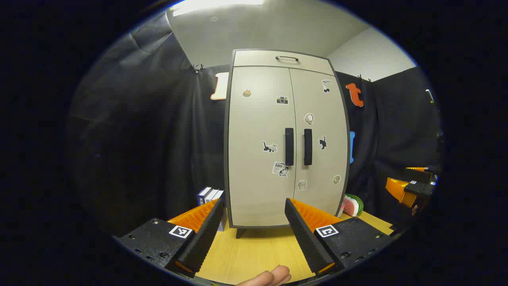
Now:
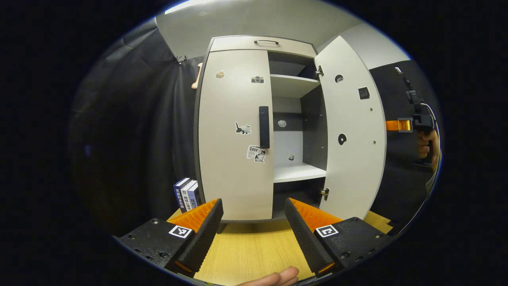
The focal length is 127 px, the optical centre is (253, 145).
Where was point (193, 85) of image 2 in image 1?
[212, 97]
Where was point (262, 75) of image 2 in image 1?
[286, 95]
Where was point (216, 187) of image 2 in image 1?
[242, 197]
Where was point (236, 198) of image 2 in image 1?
[257, 207]
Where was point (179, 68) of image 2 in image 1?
[196, 77]
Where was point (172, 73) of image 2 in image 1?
[190, 82]
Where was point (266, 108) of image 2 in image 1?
[291, 129]
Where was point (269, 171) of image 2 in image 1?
[291, 185]
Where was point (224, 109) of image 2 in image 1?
[253, 128]
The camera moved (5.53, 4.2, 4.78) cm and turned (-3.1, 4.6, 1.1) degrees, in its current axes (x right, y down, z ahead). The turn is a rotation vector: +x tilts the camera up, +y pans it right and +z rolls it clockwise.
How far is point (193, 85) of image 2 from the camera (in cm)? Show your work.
Match in image 1: (212, 97)
Lens distortion: too large to triangulate
Depth by eye ~ 78.3 cm
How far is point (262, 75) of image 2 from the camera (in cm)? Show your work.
Match in image 1: (286, 95)
Lens distortion: too large to triangulate
Depth by eye ~ 39.6 cm
